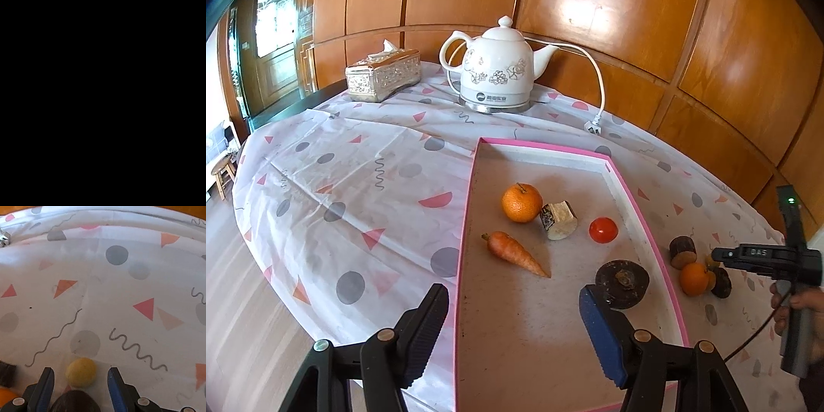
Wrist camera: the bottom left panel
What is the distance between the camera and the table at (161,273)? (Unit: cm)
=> 19.5 cm
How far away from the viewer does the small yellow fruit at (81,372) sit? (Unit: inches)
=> 4.9 in
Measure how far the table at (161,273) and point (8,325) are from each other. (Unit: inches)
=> 8.1 in
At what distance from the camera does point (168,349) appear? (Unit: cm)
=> 14.8 cm
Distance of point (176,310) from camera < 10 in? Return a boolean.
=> true
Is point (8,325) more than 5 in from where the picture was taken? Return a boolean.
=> true
